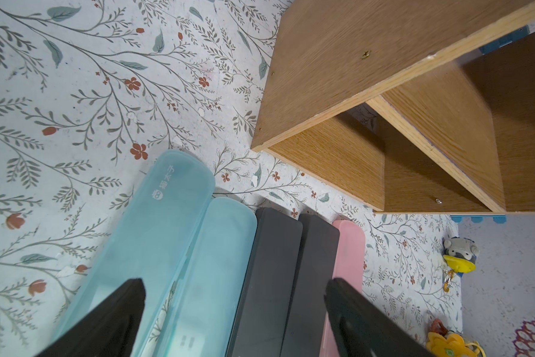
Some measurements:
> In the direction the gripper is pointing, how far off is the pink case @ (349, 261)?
Roughly 19 centimetres.
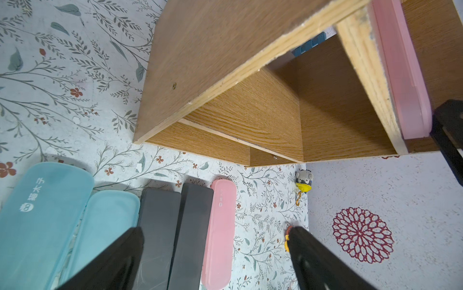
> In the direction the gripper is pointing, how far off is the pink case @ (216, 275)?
Roughly 14 centimetres.
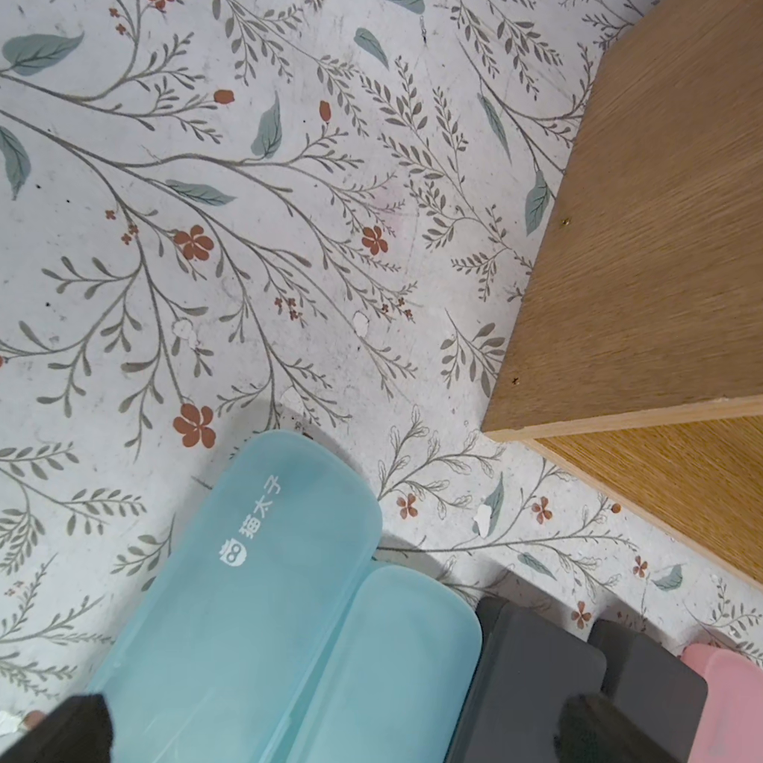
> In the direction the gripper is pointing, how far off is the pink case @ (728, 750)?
Roughly 13 centimetres.
